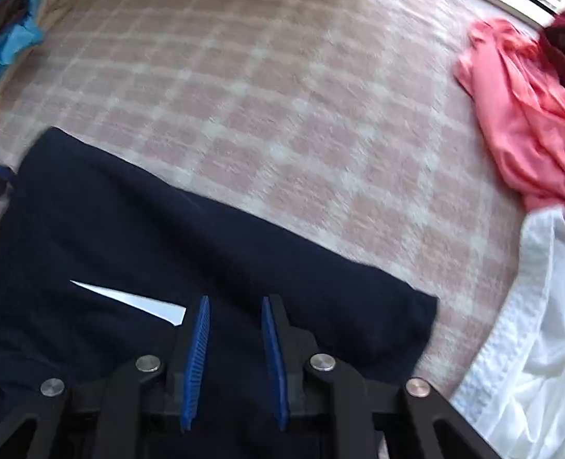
- What's the depth to the spot at pixel (128, 14)?
A: 25.5 cm B: 85.5 cm C: 156.3 cm D: 46.7 cm
- A
- please estimate depth for the spot at pixel (119, 51)
A: 42.5 cm B: 24.2 cm
- B
- Can you see whether the spot at pixel (96, 136) or the spot at pixel (54, 401) is farther from the camera?
A: the spot at pixel (96, 136) B: the spot at pixel (54, 401)
- A
- the depth at the spot at pixel (455, 102)?
A: 13.0 cm B: 60.7 cm C: 36.3 cm D: 21.7 cm
- D
- Give me the direct distance from the spot at pixel (128, 14) to the spot at pixel (386, 251).
A: 17.0 cm B: 33.5 cm
- B
- Estimate the distance from the camera to the spot at pixel (329, 27).
A: 8.4 cm B: 23.9 cm C: 14.1 cm
- B
